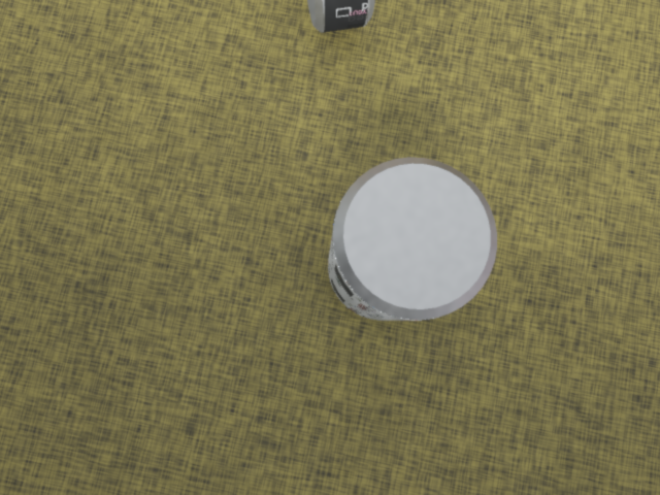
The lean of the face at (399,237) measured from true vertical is 90 deg.
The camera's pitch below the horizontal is 82 deg.
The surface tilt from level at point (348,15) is 88 deg.
